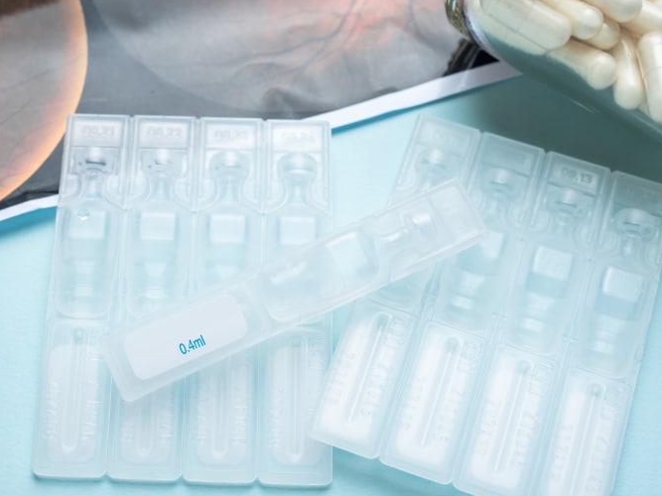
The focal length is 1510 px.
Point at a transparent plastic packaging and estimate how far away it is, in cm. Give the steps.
Location: (293, 291)
Edges: (111, 371), (471, 207)
Span in pixels = √((471 - 111)² + (371 - 207)²) = 396 px
Actual span ≈ 7.8 cm
Distance from the camera = focal length · actual span / span in pixels = 1510 · 7.8 / 396 = 29.7 cm
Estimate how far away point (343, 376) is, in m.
0.297
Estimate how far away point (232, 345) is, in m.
0.295
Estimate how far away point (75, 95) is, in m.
0.320
